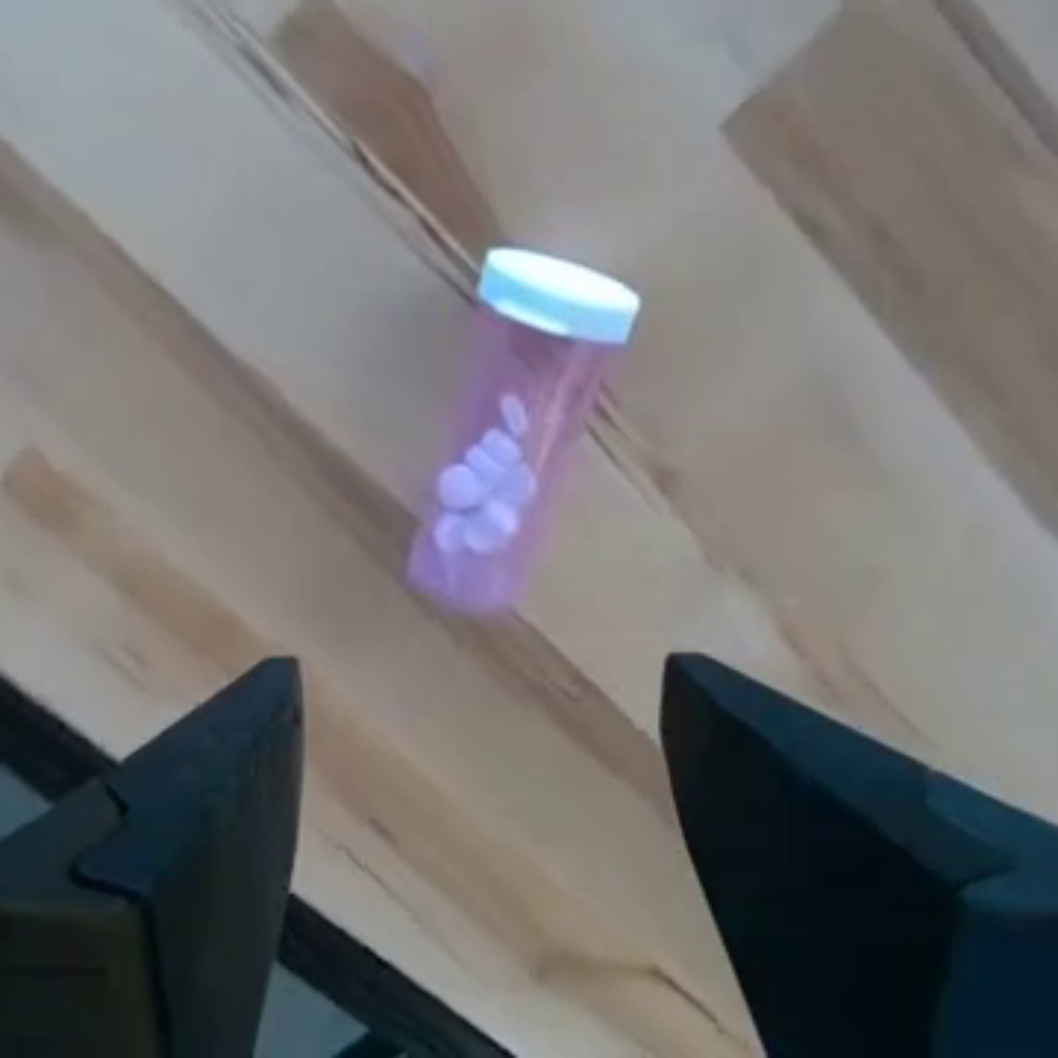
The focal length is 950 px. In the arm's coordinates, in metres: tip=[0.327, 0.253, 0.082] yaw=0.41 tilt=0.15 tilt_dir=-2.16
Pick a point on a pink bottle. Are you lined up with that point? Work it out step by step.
Pink bottle: pixel (498, 445)
Going straight down, the gripper lands at: (512, 455)
Error right in the picture ~ -0.003 m
Error up in the picture ~ 0.001 m
Picture right, in the arm's axes = (cos(yaw), sin(yaw)) = (cos(0.41), sin(0.41)) = (0.917, 0.399)
Picture up, in the arm's axes = (-sin(yaw), cos(yaw)) = (-0.399, 0.917)
Move = error right * picture right + error up * picture up = -0.003 * (0.917, 0.399) + 0.001 * (-0.399, 0.917) = (-0.003, 0.000) m
Target = tip + move = (0.327, 0.253) + (-0.003, 0.000) = (0.324, 0.253) m
Distance to move = sqrt((-0.003)**2 + 0.000**2) = 0.003 m
Lined up (within 0.02 m)? 0.003 < 0.02, so yes
